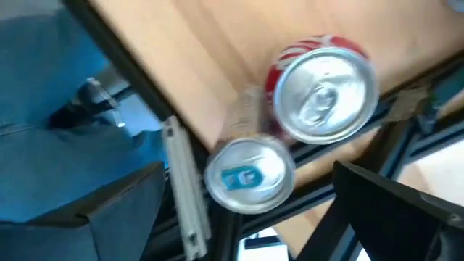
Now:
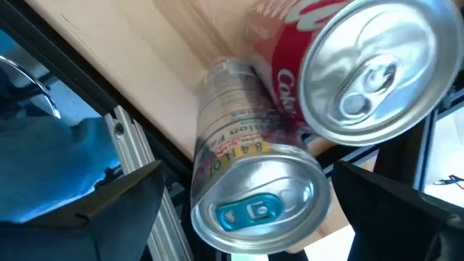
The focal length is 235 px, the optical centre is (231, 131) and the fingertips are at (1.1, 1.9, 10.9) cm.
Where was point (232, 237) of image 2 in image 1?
[230, 196]
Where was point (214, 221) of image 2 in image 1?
[220, 181]
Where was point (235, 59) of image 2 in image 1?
[258, 87]
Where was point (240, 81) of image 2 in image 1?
[255, 101]
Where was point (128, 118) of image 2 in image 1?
[178, 125]
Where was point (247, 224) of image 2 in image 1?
[240, 186]
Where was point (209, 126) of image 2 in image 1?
[226, 127]
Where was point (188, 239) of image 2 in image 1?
[208, 212]
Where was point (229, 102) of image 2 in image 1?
[242, 112]
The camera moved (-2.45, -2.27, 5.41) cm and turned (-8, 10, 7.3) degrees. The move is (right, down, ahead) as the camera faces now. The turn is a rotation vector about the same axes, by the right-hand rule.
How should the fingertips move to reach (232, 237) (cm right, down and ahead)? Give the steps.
Same point in image 1: (230, 196)
Lens distortion: small
Without the rotation = (230, 196) rotated by (8, -10, -7.3) degrees = (195, 165)
Parallax in y = 165 - 237 = -72 px
Pixels from centre = 165 - 131 = 34 px
Depth = (focal length * move down - pixels from centre * move ahead) / parallax = (235 * (-2.27) - 34 * 5.41) / (-72) = (-533.45 - 183.94) / (-72) = -717.39 / (-72) = 10.0 cm
Right of the camera = (x - centre x) * depth / focal length = (232 - 231) * 10.0 / 235 = 0.0 cm
Down from the camera = (y - centre y) * depth / focal length = (237 - 131) * 10.0 / 235 = 4.5 cm
Offset = (right, down, depth) - fingertips = (0.0, 4.5, 10.0) - (1.1, 1.9, 10.9) = (-1.1, 2.6, -0.9) cm
Would closing now pinch that exact spot? no
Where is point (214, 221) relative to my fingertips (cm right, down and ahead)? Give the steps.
Same point in image 1: (220, 181)
Lens distortion: small
Without the rotation = (220, 181) rotated by (8, -10, -7.3) degrees = (183, 152)
Parallax in y = 152 - 221 = -69 px
Pixels from centre = 152 - 131 = 21 px
Depth = (focal length * move down - pixels from centre * move ahead) / parallax = (235 * (-2.27) - 21 * 5.41) / (-69) = (-533.45 - 113.61) / (-69) = -647.06 / (-69) = 9.4 cm
Right of the camera = (x - centre x) * depth / focal length = (214 - 231) * 9.4 / 235 = -0.7 cm
Down from the camera = (y - centre y) * depth / focal length = (221 - 131) * 9.4 / 235 = 3.6 cm
Offset = (right, down, depth) - fingertips = (-0.7, 3.6, 9.4) - (1.1, 1.9, 10.9) = (-1.8, 1.7, -1.5) cm
Would closing now pinch that exact spot? maybe
